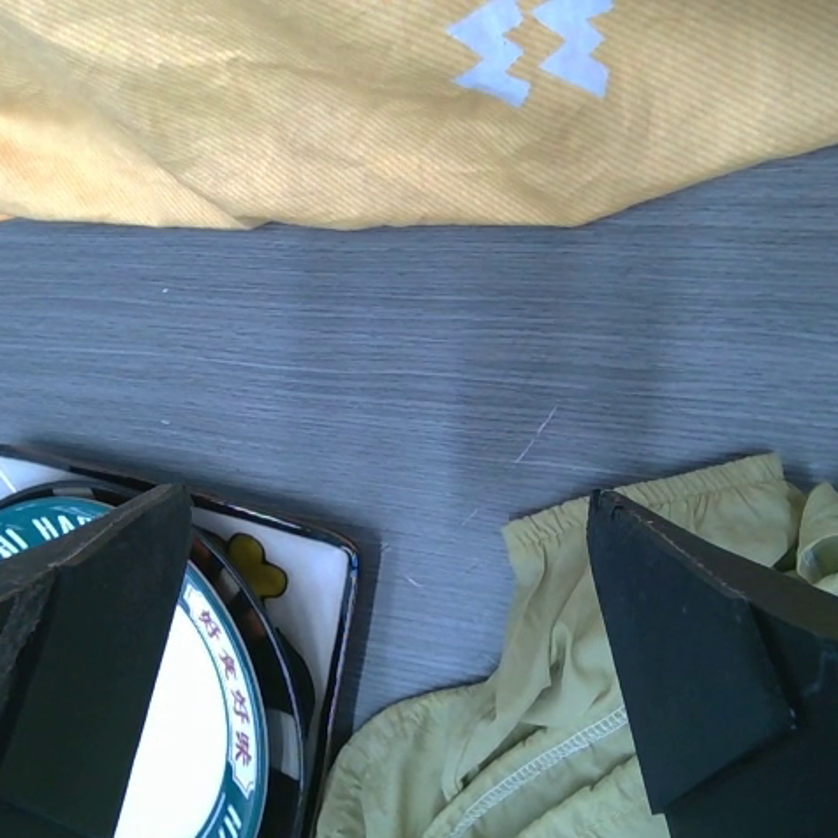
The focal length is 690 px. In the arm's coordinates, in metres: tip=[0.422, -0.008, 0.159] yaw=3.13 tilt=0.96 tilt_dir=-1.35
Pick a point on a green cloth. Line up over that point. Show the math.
Green cloth: at (521, 757)
Where the gripper would land: (498, 480)
Offset right in the image ≈ 0.012 m
Offset up in the image ≈ -0.104 m
Image right, in the arm's axes = (cos(yaw), sin(yaw)) = (cos(3.13), sin(3.13)) = (-1.000, 0.012)
Image up, in the arm's axes = (-sin(yaw), cos(yaw)) = (-0.012, -1.000)
Move = offset right × image right + offset up × image up = 0.012 × (-1.000, 0.012) + (-0.104) × (-0.012, -1.000) = (-0.011, 0.104) m
New position = tip + move = (0.422, -0.008) + (-0.011, 0.104) = (0.411, 0.096) m
Distance to move = √((-0.011)² + 0.104²) = 0.105 m
Lined up before moving (within 0.02 m)? 0.105 ≥ 0.02, so no
